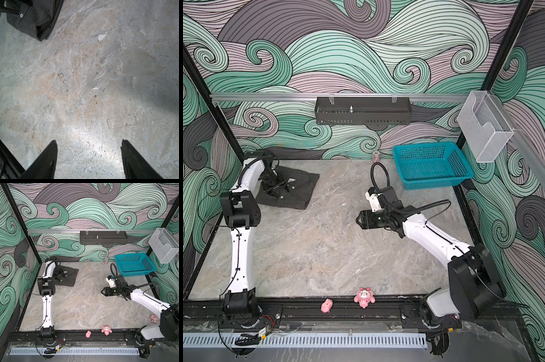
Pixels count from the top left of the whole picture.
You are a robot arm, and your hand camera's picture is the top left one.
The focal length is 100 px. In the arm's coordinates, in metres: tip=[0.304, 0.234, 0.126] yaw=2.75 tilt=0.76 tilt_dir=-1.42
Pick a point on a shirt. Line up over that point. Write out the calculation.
Shirt: at (34, 20)
Going straight down, the gripper lands at: (113, 124)
Offset right in the image ≈ -0.226 m
Offset up in the image ≈ 0.282 m
Image right, in the arm's axes = (cos(yaw), sin(yaw)) = (cos(2.75), sin(2.75)) = (-0.924, 0.382)
Image up, in the arm's axes = (-sin(yaw), cos(yaw)) = (-0.382, -0.924)
Move = offset right × image right + offset up × image up = -0.226 × (-0.924, 0.382) + 0.282 × (-0.382, -0.924) = (0.101, -0.347) m
Goal = tip + move = (0.304, 0.234) + (0.101, -0.347) = (0.405, -0.113) m
Distance to move = √(0.101² + (-0.347)²) = 0.361 m
Already lined up (within 0.02 m)? 0.361 ≥ 0.02, so no
